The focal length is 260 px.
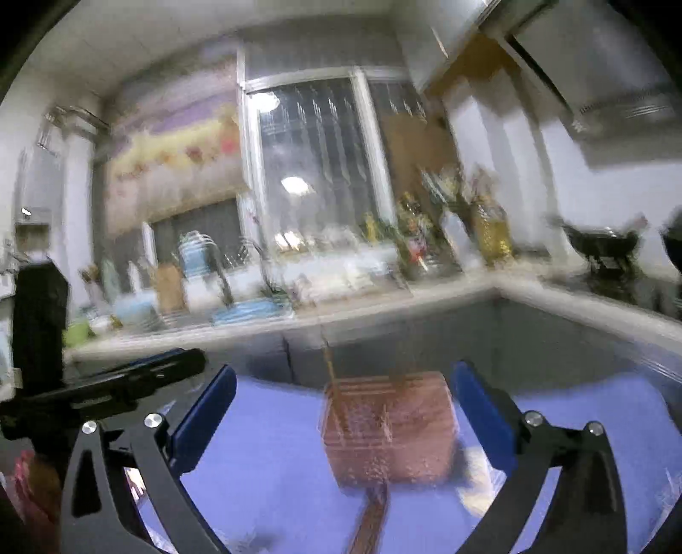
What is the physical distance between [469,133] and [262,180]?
3.801 feet

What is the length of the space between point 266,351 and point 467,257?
2.846 ft

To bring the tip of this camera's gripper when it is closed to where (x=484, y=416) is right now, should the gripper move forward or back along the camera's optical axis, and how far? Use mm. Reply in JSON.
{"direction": "back", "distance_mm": 46}

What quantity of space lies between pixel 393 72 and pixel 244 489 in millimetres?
2013

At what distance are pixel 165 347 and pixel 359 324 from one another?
0.678m

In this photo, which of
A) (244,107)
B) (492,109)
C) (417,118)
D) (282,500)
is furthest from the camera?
(417,118)

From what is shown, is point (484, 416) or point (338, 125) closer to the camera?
point (484, 416)

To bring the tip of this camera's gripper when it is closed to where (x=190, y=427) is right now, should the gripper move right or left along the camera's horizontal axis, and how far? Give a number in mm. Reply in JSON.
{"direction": "left", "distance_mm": 55}

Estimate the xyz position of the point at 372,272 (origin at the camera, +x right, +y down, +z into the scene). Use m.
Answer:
(0.113, -0.076, 1.002)

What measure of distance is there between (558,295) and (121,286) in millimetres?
2095

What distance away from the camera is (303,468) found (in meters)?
0.332

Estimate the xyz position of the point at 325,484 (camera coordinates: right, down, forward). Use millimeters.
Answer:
(-25, 271, 298)

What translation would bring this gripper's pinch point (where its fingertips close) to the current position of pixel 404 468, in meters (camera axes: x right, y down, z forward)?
(0.078, 0.192, 0.147)

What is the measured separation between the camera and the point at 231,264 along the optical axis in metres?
1.263

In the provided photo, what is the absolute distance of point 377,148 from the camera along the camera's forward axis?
1281mm

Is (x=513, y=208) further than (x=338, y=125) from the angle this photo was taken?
No

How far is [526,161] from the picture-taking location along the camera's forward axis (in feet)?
2.969

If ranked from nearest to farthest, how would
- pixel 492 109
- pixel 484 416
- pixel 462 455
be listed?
1. pixel 484 416
2. pixel 462 455
3. pixel 492 109

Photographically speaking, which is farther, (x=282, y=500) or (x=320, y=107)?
(x=320, y=107)

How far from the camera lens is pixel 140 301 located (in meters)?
1.216

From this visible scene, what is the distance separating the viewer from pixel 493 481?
0.236 meters

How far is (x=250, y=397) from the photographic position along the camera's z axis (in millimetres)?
561

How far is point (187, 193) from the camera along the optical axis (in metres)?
1.203

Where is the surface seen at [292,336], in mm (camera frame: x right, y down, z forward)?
(-155, 135, 784)

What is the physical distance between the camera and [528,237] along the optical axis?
40.89 inches

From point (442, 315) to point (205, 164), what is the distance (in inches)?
54.92

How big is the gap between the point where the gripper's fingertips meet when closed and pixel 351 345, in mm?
686
